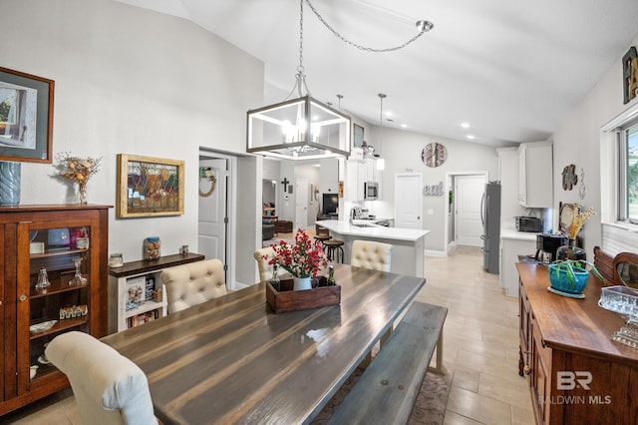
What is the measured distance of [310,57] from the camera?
3713 millimetres

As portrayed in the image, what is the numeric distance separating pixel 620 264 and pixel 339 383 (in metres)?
1.82

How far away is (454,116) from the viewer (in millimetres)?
4668

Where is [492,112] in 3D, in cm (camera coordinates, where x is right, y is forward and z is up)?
(234, 392, 135)

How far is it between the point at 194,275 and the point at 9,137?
5.66ft

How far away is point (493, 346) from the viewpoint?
2871 millimetres

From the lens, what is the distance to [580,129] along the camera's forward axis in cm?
292

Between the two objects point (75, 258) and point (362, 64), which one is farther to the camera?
point (362, 64)

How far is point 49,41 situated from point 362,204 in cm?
648

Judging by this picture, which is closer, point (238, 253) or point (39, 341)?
point (39, 341)

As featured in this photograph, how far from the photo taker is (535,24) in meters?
1.84

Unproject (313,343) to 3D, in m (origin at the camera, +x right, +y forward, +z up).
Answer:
(-0.03, 1.39, -0.63)

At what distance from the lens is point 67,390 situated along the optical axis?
2273 mm

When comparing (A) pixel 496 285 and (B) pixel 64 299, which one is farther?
(A) pixel 496 285

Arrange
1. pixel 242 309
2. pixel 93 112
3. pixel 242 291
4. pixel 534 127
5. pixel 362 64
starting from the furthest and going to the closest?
pixel 534 127 → pixel 362 64 → pixel 93 112 → pixel 242 291 → pixel 242 309

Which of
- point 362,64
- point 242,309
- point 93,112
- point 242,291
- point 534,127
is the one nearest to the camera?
point 242,309

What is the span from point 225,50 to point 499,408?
4.63 m

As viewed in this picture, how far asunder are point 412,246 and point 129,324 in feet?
11.3

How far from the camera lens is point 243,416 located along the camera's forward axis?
921mm

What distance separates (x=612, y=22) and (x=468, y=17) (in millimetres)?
777

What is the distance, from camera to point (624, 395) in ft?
3.60

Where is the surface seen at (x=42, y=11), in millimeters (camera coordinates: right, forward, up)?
(-2212, 2328, 1606)

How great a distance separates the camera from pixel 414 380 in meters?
1.58
